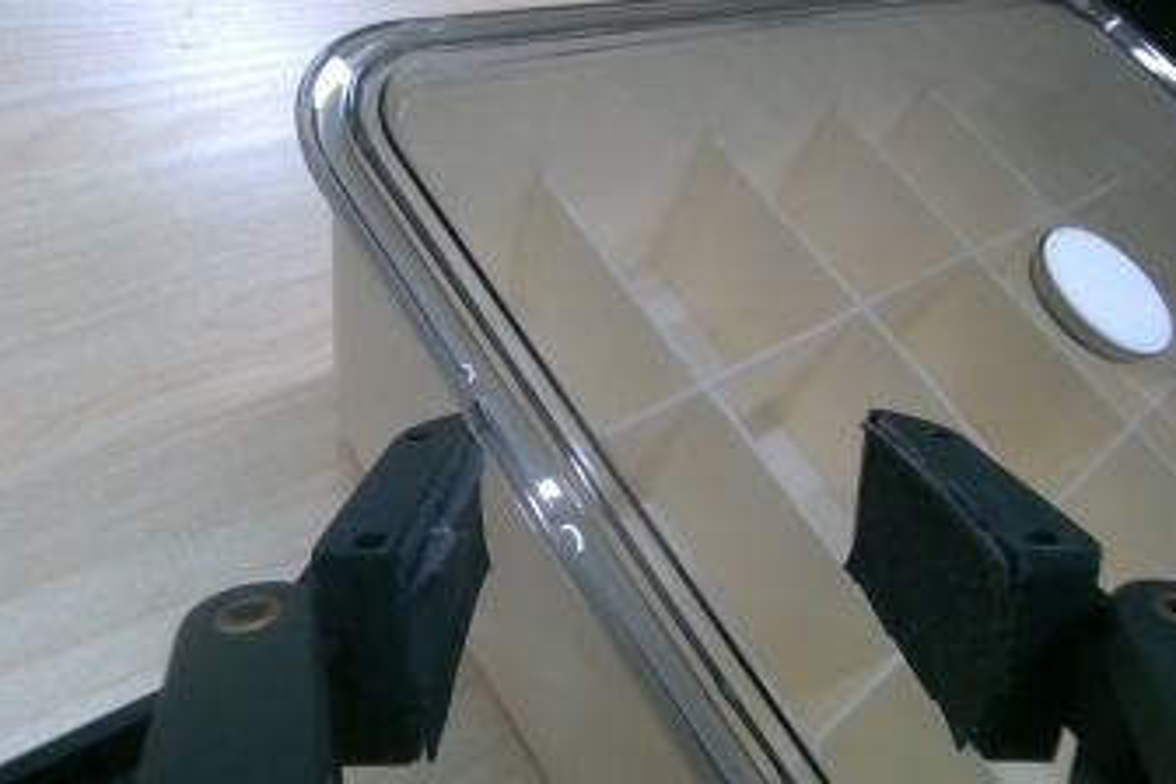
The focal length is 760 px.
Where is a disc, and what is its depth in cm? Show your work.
Location: (1104, 295)
Opposite edges: (1042, 238), (1155, 352)
Span in the image = √((1155 − 1042)² + (352 − 238)²) = 161 px
Actual span ≈ 3.5 cm
Distance from the camera = focal length × actual span ÷ span in the image = 760 × 3.5 ÷ 161 = 16.5 cm
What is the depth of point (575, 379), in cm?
18.9
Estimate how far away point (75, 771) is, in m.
0.06
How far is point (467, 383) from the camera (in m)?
0.10
